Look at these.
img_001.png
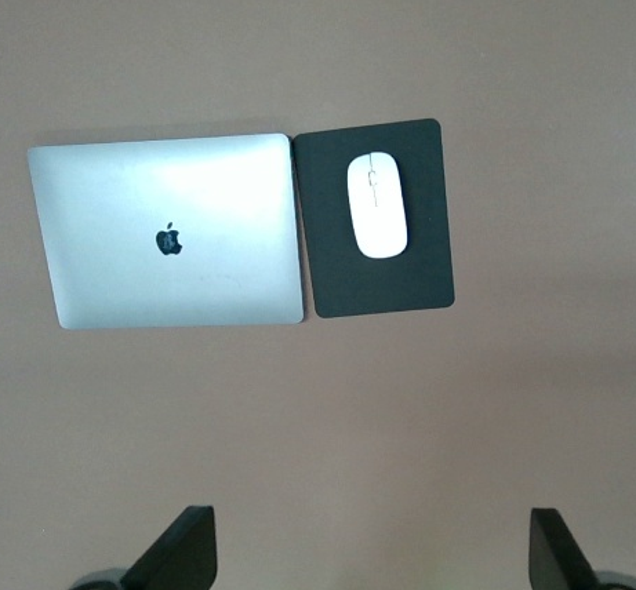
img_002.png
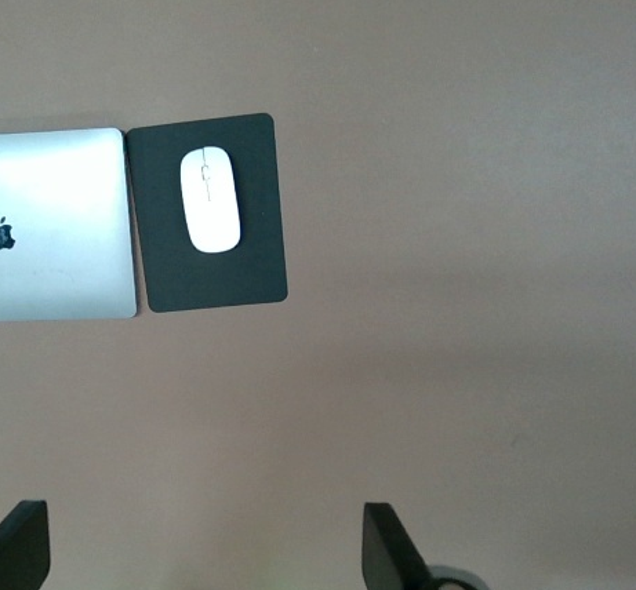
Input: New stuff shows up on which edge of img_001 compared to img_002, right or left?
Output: left
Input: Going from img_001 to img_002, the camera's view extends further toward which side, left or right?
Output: right
